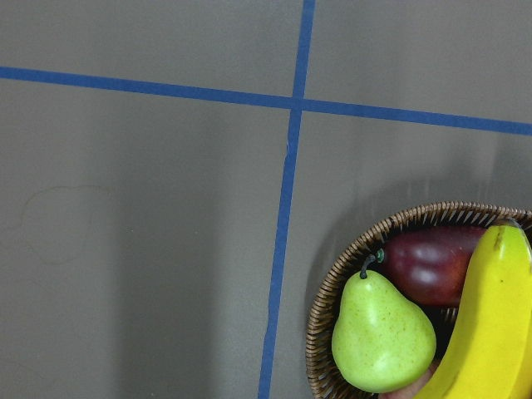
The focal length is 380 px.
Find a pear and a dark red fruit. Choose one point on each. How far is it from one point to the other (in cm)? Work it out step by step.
Pear: pixel (382, 333), depth ≈ 26.6 cm
Dark red fruit: pixel (428, 262), depth ≈ 27.7 cm
Difference across the image ≈ 6.0 cm
Depth difference = 27.7 - 26.6 = 1.1 cm
Total distance = √(difference across the image² + depth difference²) = √(6.0² + 1.1²) = 6.1 cm
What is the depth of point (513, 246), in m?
0.241
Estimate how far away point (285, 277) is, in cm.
34.0
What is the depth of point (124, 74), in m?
0.330
